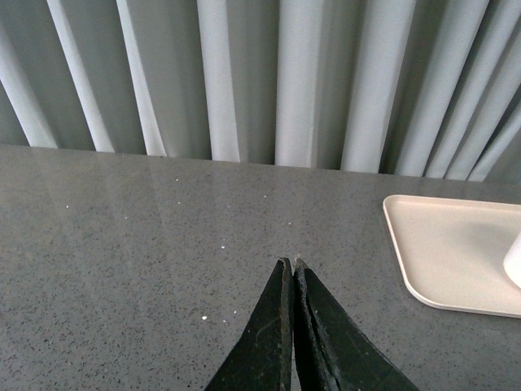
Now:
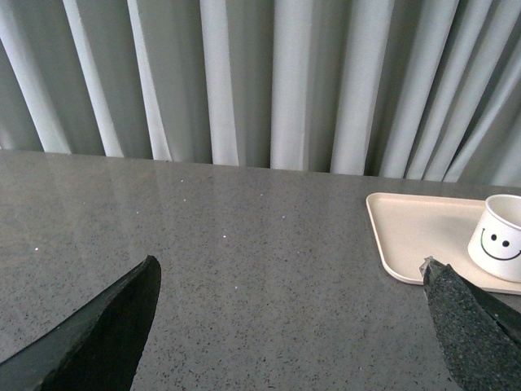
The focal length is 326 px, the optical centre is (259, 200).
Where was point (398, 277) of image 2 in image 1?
[423, 300]
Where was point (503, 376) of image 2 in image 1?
on the gripper
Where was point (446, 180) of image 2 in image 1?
[471, 179]
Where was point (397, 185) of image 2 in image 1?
[416, 184]
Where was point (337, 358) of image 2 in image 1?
out of view
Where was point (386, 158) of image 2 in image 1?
[403, 154]
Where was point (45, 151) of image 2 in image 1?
[30, 145]
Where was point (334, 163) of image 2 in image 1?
[346, 159]
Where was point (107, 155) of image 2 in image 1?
[97, 149]
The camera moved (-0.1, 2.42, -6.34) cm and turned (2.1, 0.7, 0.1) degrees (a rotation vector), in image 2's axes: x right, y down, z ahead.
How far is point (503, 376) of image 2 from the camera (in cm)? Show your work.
Match in image 1: it moves with the camera, so can't triangulate
Depth: about 7.0 cm
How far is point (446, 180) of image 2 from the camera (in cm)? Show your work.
Match in image 1: (471, 179)
Lens distortion: small
Without the rotation = (471, 179) rotated by (-2.1, -0.7, -0.1) degrees = (465, 191)
Disparity in x = 465 - 446 = 19 px
Pixels from centre = 465 - 259 = 206 px
Depth = (focal length * move right - pixels from centre * move ahead) / disparity = (326 * (-0.1) - 206 * (-6.34)) / 19 = (-32.6 - (-1306.04)) / 19 = 1273.44 / 19 = 67.0 cm
